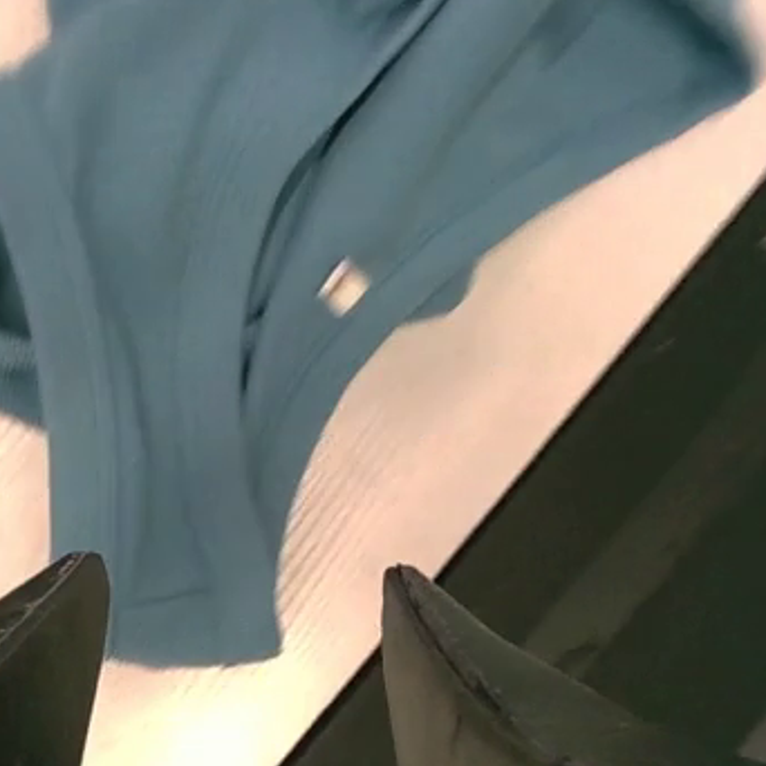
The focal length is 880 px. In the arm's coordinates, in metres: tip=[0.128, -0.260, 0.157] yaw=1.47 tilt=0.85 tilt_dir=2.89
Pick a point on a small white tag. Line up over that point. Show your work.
Small white tag: at (348, 285)
Spot straight below the gripper: (194, 519)
Gap right in the picture ≈ 0.043 m
Gap up in the picture ≈ 0.068 m
Picture right, in the arm's axes = (cos(yaw), sin(yaw)) = (cos(1.47), sin(1.47)) = (0.101, 0.995)
Picture up, in the arm's axes = (-sin(yaw), cos(yaw)) = (-0.995, 0.101)
Move = gap right * picture right + gap up * picture up = 0.043 * (0.101, 0.995) + 0.068 * (-0.995, 0.101) = (-0.063, 0.050) m
Goal = tip + move = (0.128, -0.260) + (-0.063, 0.050) = (0.065, -0.210) m
Length of the move = sqrt((-0.063)^2 + 0.050^2) = 0.080 m
Lined up before the move (within 0.02 m)? 0.080 >= 0.02, so no
